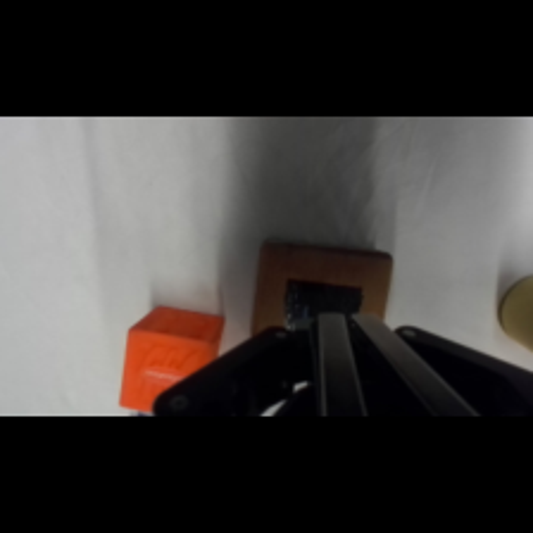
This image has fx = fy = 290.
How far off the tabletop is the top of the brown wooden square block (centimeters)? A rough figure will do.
4 cm.

